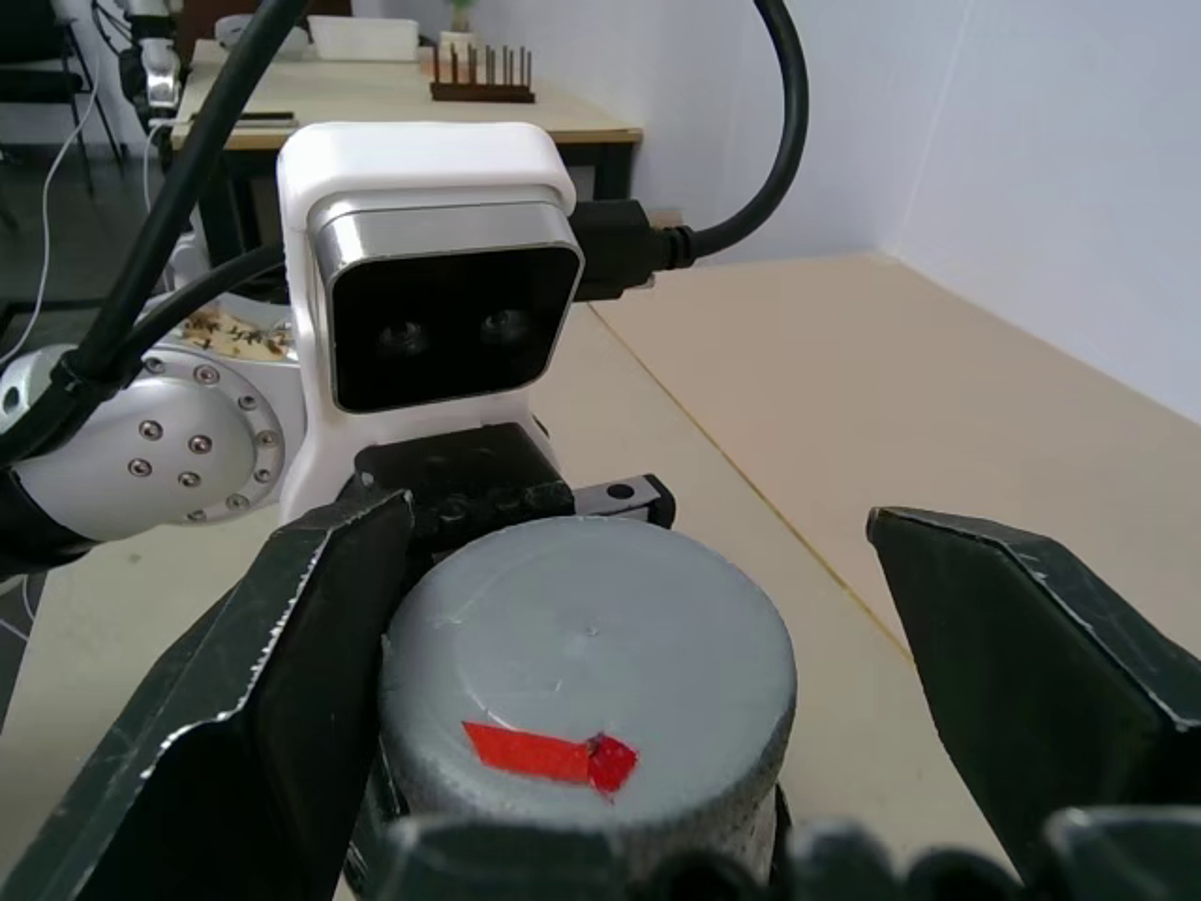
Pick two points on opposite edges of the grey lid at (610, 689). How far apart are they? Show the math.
Actual size: about 4.6 cm
Edges: (386, 649), (792, 722)
Size in the image = sqrt((792 - 386)^2 + (722 - 649)^2) = 413 px
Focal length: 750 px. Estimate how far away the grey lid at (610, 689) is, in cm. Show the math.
Depth = focal length * actual size / size in the image = 750 * 4.6 / 413 = 8.4 cm
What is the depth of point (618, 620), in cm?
9.0
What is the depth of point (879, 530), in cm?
9.8
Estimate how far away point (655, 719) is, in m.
0.078
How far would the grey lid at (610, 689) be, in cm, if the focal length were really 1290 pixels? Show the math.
Depth = focal length * actual size / size in the image = 1290 * 4.6 / 413 = 14.4 cm
